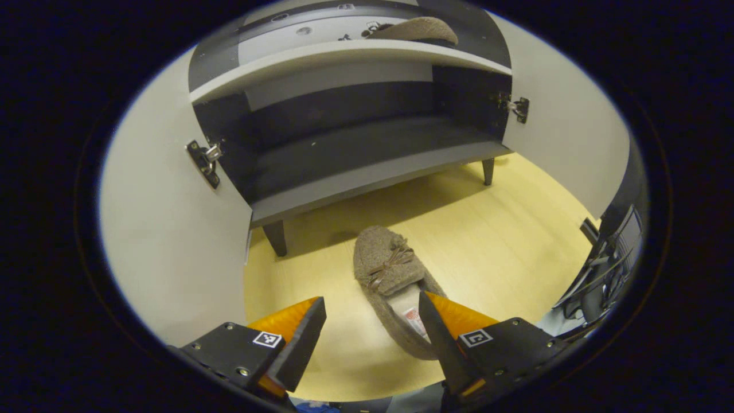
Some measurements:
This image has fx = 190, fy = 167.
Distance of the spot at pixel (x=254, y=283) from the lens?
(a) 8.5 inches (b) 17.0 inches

(a) 8.5 inches

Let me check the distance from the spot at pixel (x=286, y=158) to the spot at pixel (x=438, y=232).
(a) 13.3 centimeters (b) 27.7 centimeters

(b) 27.7 centimeters

